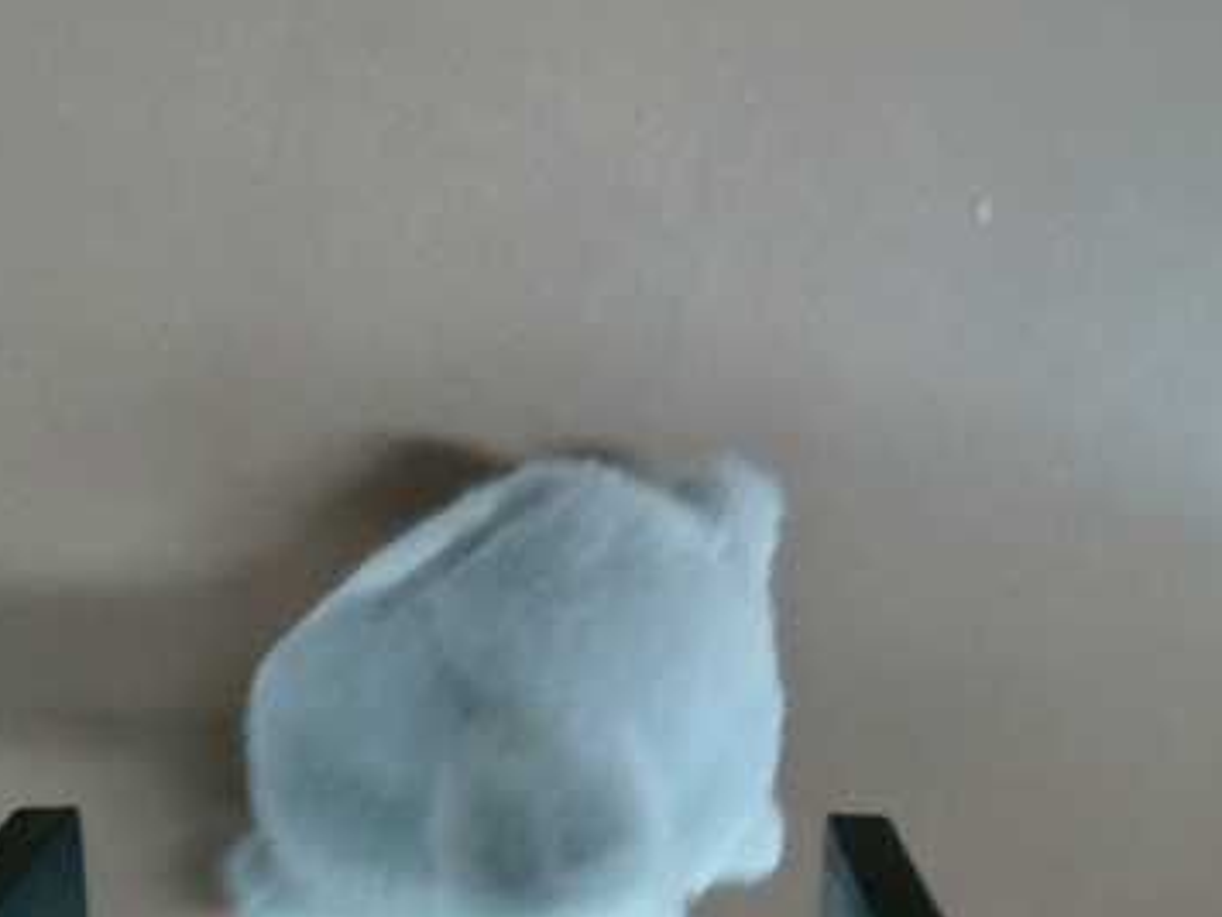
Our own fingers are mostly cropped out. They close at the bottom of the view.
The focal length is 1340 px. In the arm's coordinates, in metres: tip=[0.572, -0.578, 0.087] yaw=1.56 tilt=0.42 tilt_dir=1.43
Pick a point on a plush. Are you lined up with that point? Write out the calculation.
Plush: at (520, 726)
Spot straight below the gripper: (366, 782)
Offset right in the picture ≈ 0.019 m
Offset up in the picture ≈ 0.010 m
Picture right, in the arm's axes = (cos(yaw), sin(yaw)) = (cos(1.56), sin(1.56)) = (0.011, 1.000)
Picture up, in the arm's axes = (-sin(yaw), cos(yaw)) = (-1.000, 0.011)
Move = offset right × picture right + offset up × picture up = 0.019 × (0.011, 1.000) + 0.010 × (-1.000, 0.011) = (-0.010, 0.019) m
Target = tip + move = (0.572, -0.578) + (-0.010, 0.019) = (0.562, -0.559) m
Distance to move = √((-0.010)² + 0.019²) = 0.021 m
Lined up (within 0.02 m)? 0.021 ≥ 0.02, so no
